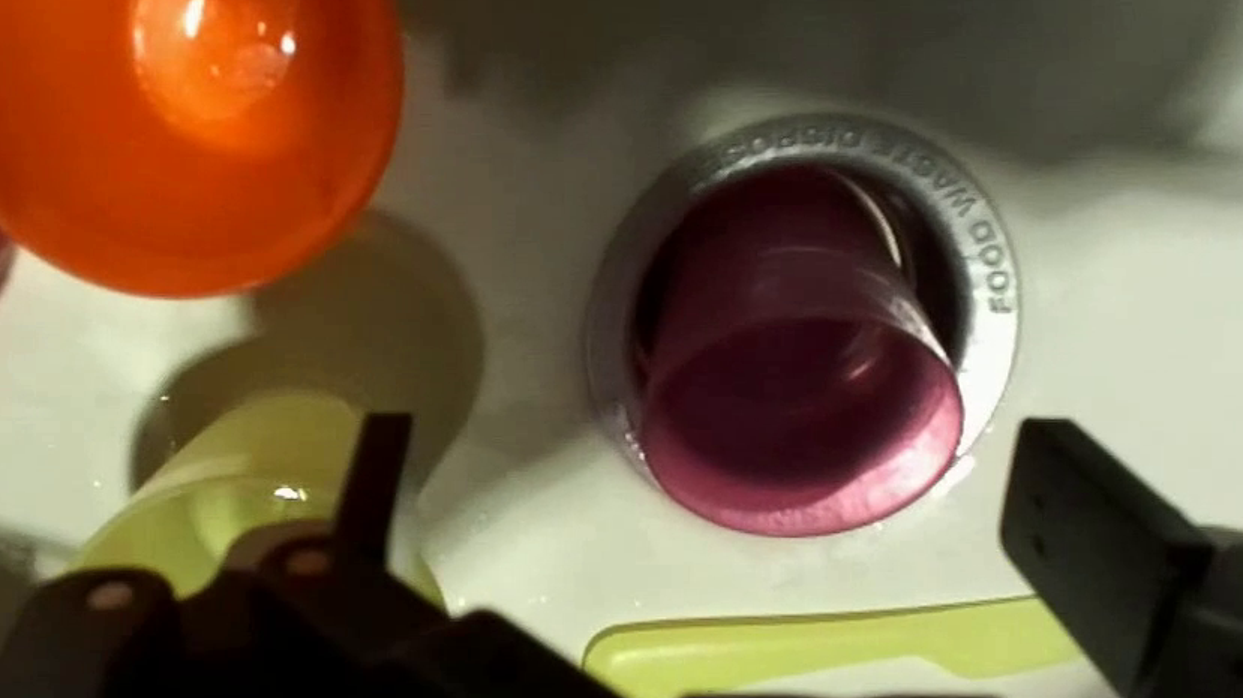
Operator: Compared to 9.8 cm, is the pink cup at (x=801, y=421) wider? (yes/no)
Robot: no
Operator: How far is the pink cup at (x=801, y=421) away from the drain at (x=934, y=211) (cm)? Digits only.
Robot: 6.4
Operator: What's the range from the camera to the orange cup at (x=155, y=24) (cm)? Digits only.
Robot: 24.7
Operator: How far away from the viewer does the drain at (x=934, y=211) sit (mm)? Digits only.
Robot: 277
